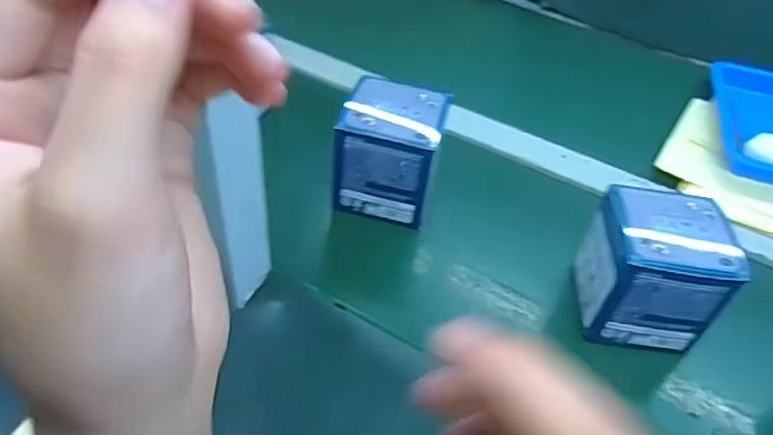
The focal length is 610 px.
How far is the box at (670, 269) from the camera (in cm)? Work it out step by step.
Opposite edges: (571, 272), (748, 270)
Real size: about 13.3 cm
Size in pixels = sqrt((748 - 571)^2 + (272 - 270)^2) = 177 px
Distance = focal length * real size / size in pixels = 610 * 13.3 / 177 = 45.8 cm
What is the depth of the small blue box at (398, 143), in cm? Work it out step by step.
Opposite edges: (402, 83), (369, 218)
Real size: about 12.0 cm
Size in pixels = sqrt((402 - 369)^2 + (218 - 83)^2) = 139 px
Distance = focal length * real size / size in pixels = 610 * 12.0 / 139 = 52.7 cm
